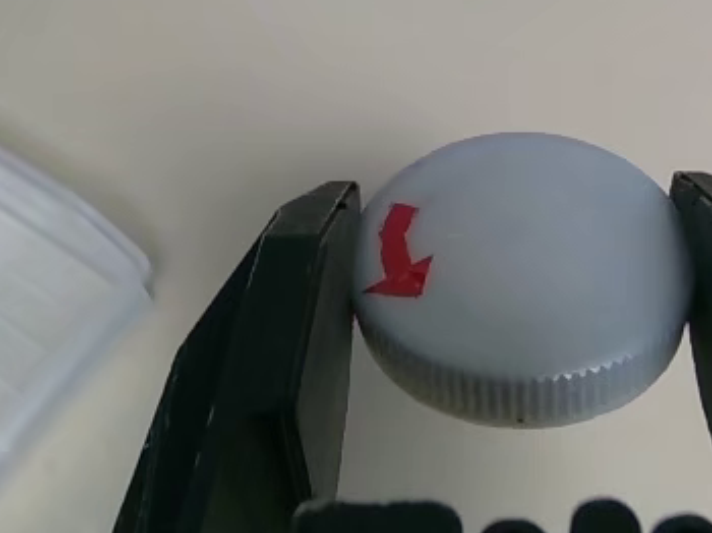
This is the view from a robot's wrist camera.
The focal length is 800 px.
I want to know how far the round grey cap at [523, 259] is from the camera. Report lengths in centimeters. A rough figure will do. 11 centimeters.
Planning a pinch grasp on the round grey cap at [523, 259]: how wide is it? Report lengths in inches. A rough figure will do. 2 inches.
